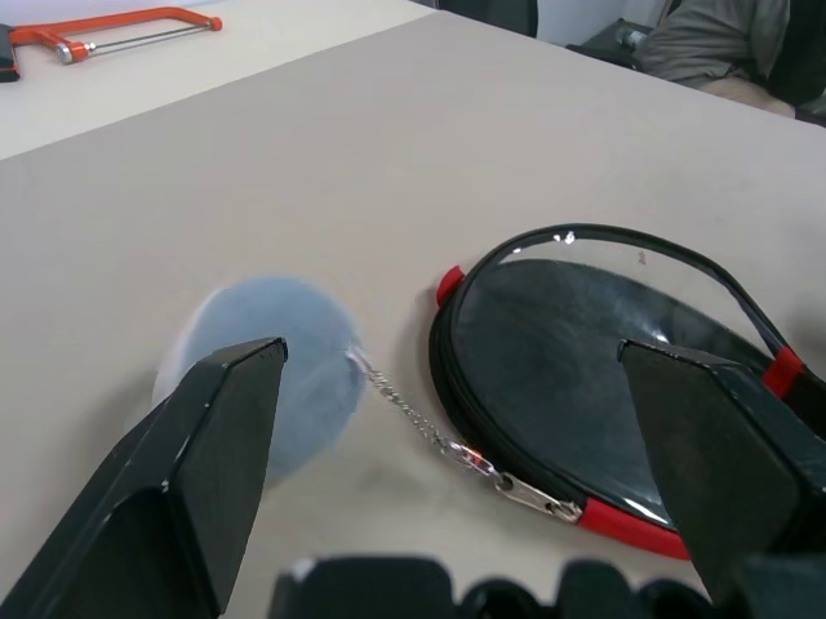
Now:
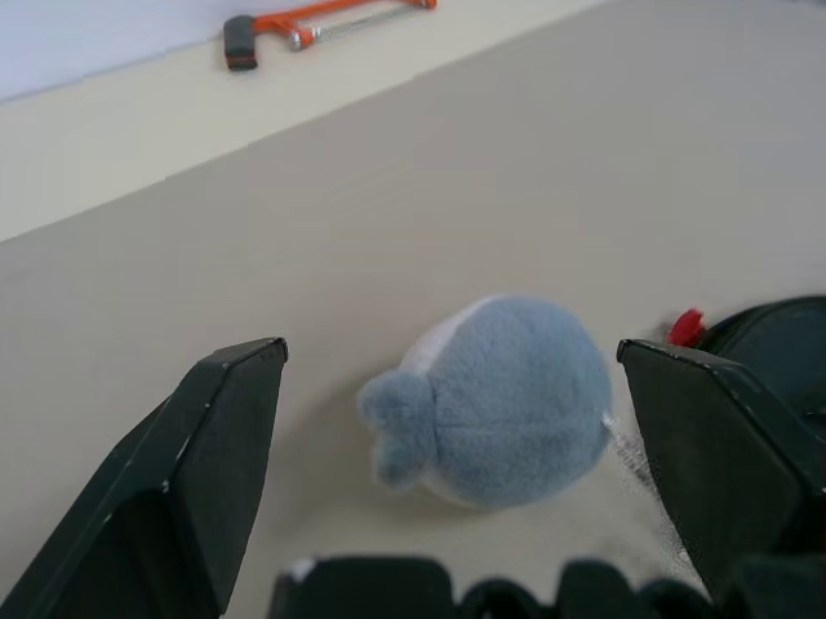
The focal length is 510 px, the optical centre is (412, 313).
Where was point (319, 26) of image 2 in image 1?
[93, 40]
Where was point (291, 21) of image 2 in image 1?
[59, 33]
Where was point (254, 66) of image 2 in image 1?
[17, 77]
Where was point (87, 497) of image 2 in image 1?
on the gripper
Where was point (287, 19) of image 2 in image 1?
[54, 32]
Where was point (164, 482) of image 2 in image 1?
on the gripper
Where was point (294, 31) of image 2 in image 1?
[64, 44]
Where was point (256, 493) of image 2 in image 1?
on the gripper
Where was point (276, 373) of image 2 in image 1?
on the gripper
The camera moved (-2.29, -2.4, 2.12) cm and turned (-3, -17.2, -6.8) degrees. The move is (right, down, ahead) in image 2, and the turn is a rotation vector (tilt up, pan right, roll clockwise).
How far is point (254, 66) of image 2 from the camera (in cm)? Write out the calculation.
Same point in image 1: (17, 77)
Lens distortion: small
Corrected for the turn = (17, 77) rotated by (3, 17.2, 6.8) degrees = (240, 51)
Parallax in y = 51 - 66 = -15 px
Pixels from centre = 51 - 313 = -262 px
Depth = (focal length · move down - pixels from centre · move ahead) / parallax = (510 · (-2.4) - (-262) · 2.12) / (-15) = (-1224 - (-555.44)) / (-15) = -668.56 / (-15) = 44.6 cm
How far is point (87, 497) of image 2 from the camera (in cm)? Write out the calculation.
Same point in image 1: it moves with the camera, so can't triangulate
Depth by eye ≈ 5.9 cm
